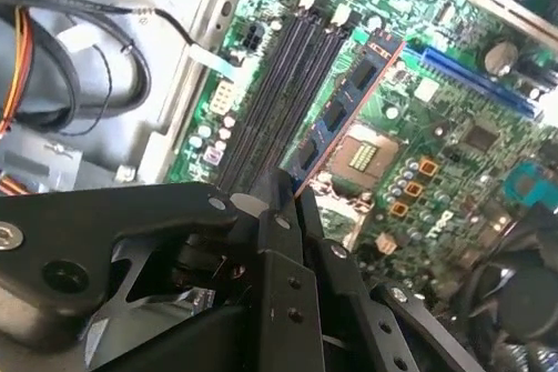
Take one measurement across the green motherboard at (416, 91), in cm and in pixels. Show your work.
Real span ~ 23.2 cm
Endpoints: (234, 18), (554, 147)
Span in pixels = sqrt((554 - 234)**2 + (147 - 18)**2) = 345 px
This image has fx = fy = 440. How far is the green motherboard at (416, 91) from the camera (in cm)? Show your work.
Depth = focal length * real span / span in pixels = 440 * 23.2 / 345 = 29.6 cm
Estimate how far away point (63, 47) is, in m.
0.281
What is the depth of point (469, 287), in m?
0.297
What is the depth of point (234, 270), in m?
0.107
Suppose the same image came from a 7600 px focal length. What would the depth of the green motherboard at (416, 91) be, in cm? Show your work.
Depth = focal length * real span / span in pixels = 7600 * 23.2 / 345 = 511.1 cm
